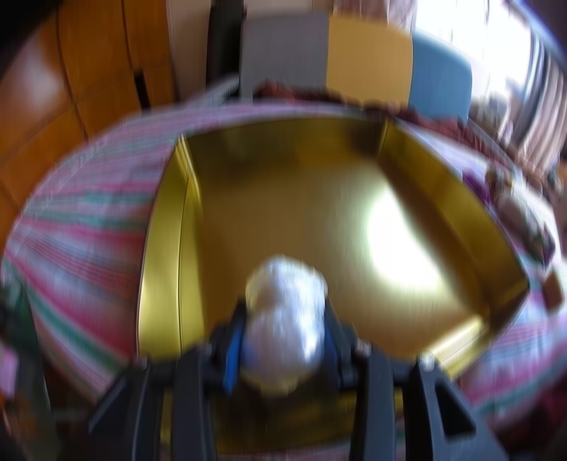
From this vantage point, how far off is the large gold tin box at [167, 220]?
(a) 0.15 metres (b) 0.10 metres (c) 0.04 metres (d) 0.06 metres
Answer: (a)
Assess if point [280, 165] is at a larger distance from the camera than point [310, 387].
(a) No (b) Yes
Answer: (b)
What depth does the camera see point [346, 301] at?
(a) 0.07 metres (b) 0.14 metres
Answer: (b)
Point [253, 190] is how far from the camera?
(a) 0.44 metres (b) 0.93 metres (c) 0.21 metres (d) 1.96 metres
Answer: (c)
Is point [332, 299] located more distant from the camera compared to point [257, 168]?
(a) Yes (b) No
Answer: (b)
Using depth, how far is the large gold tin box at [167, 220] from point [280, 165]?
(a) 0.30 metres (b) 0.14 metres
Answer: (b)
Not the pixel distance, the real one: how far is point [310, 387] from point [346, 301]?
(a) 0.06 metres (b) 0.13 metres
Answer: (a)
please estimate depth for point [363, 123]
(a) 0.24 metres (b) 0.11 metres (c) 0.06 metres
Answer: (a)
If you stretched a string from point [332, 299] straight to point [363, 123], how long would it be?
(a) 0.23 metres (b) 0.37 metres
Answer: (a)
